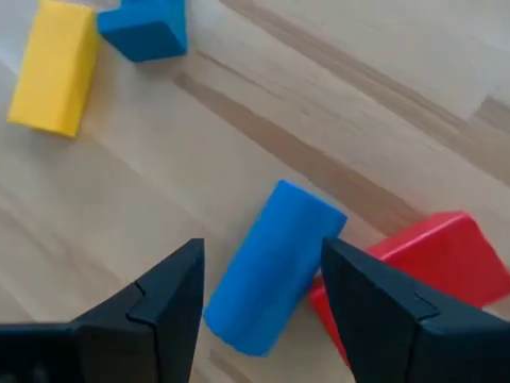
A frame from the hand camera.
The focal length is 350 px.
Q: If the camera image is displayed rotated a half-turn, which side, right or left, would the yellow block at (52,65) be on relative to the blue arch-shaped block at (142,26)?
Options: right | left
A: right
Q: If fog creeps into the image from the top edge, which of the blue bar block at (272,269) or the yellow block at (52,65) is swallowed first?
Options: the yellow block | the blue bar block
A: the yellow block
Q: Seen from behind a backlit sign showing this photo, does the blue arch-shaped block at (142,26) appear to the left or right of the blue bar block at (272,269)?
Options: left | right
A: right
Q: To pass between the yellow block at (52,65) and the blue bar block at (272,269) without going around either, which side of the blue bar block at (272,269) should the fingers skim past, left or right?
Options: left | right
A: left
